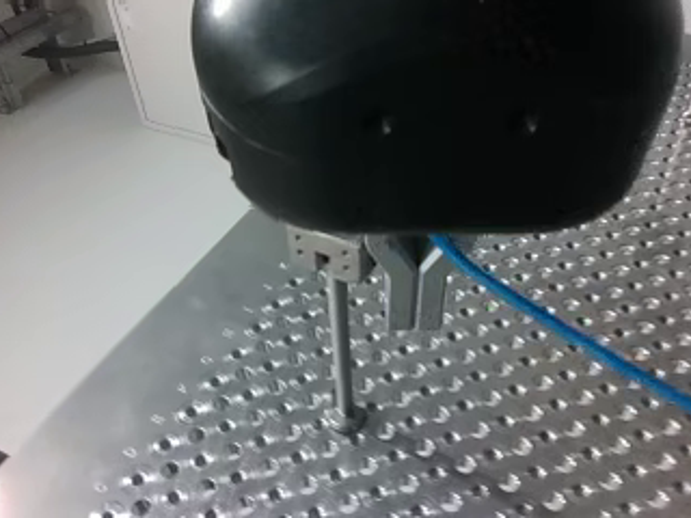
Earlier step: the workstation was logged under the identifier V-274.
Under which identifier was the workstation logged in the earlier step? The workstation was logged under the identifier V-274.
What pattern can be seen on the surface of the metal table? The metal surface has a regular grid of small round holes.
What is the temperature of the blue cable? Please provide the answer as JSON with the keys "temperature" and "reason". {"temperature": null, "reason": "The temperature cannot be determined from a photo."}
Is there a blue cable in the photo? Yes, a blue cable is visible in the photo.
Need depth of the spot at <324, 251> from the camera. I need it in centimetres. 23.5
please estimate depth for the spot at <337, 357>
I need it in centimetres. 28.5
